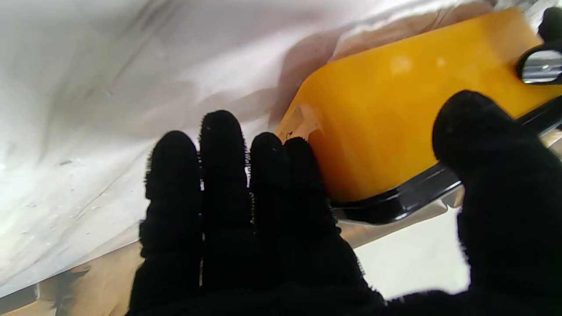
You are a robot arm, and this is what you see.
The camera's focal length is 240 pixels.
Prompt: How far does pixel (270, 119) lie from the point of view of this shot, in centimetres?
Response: 18.6 centimetres.

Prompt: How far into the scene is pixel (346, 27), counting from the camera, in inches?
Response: 4.7 inches.

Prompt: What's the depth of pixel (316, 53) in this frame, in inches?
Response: 5.1 inches.

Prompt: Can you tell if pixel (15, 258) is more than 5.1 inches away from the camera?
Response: Yes.

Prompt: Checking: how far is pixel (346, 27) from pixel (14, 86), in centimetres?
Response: 13.4 centimetres.

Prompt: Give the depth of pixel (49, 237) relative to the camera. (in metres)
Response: 0.240 metres.

